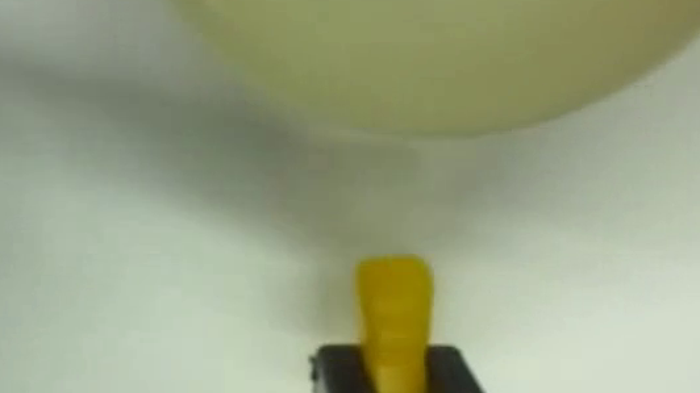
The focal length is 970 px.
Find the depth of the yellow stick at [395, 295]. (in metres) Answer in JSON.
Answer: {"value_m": 0.168}
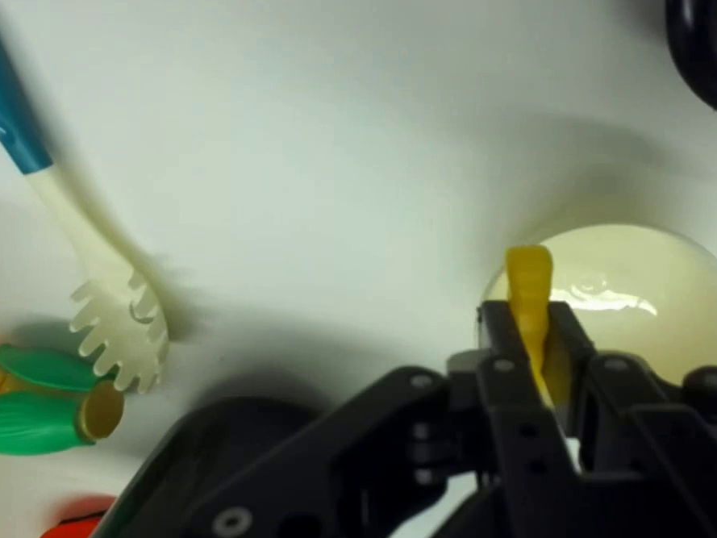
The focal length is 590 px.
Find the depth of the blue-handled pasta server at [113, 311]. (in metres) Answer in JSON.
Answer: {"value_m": 0.256}
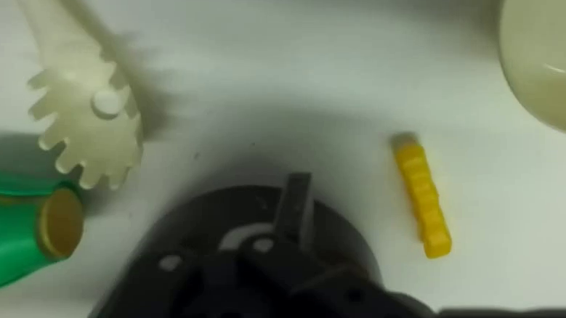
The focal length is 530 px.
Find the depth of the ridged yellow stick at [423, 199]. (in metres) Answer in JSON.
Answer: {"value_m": 0.220}
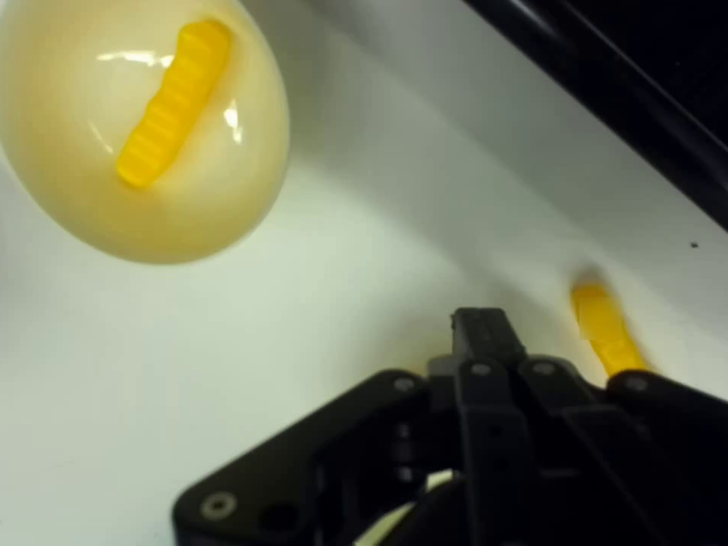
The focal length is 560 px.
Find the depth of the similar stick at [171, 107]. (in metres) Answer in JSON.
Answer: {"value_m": 0.163}
